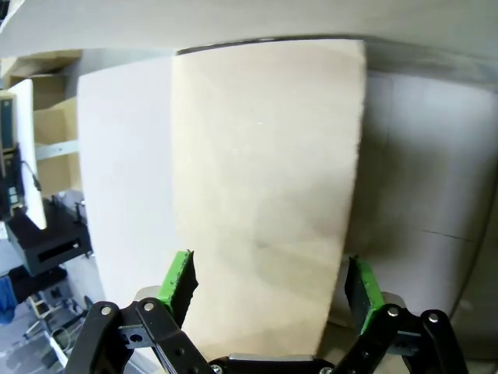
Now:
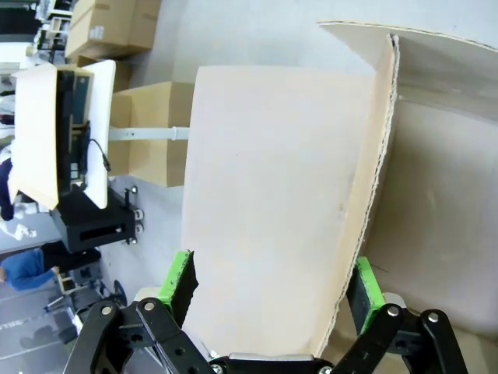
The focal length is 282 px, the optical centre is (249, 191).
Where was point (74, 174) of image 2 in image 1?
[14, 198]
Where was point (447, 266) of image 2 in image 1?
[342, 261]
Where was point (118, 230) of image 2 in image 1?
[75, 245]
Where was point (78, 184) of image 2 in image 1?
[20, 207]
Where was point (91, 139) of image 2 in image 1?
[22, 161]
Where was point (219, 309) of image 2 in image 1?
hidden
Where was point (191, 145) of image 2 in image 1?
[83, 156]
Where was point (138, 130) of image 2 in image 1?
[65, 144]
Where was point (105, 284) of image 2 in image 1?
[77, 302]
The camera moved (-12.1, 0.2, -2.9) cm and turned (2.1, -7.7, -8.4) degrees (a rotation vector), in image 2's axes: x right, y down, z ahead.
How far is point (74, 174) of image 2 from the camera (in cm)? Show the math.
Same point in image 1: (14, 198)
Lens distortion: too large to triangulate
Depth ≈ 109.0 cm
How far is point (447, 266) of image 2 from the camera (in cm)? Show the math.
Same point in image 1: (342, 261)
Lens distortion: too large to triangulate
Depth ≈ 26.0 cm
